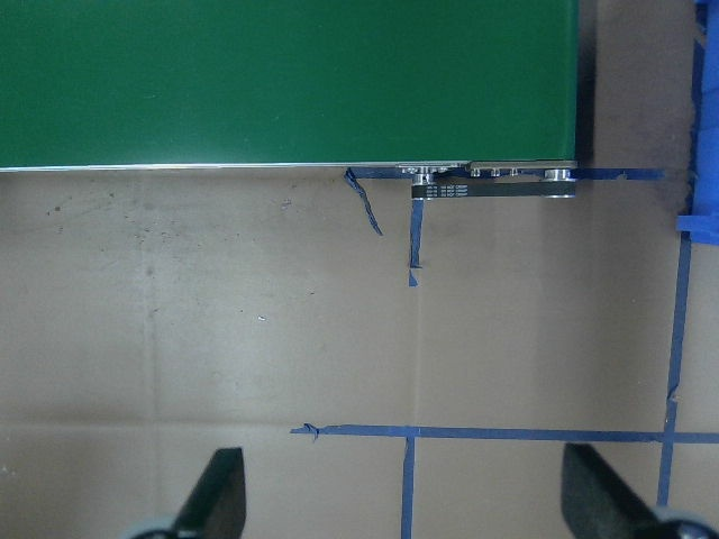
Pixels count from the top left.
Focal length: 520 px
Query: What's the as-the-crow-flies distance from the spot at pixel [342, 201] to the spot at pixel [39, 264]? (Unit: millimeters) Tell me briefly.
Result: The spot at pixel [342, 201] and the spot at pixel [39, 264] are 290 mm apart.
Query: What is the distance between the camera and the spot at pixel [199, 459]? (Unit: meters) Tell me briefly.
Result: The range from the camera to the spot at pixel [199, 459] is 0.504 m.
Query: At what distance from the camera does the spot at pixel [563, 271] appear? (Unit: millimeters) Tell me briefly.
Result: The camera is separated from the spot at pixel [563, 271] by 470 mm.
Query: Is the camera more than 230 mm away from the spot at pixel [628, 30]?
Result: Yes.
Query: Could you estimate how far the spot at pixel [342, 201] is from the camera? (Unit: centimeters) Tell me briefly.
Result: The distance between the lens and the spot at pixel [342, 201] is 47.1 cm.
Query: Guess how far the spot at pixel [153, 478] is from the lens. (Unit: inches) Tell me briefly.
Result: The spot at pixel [153, 478] sits 20.0 in from the camera.
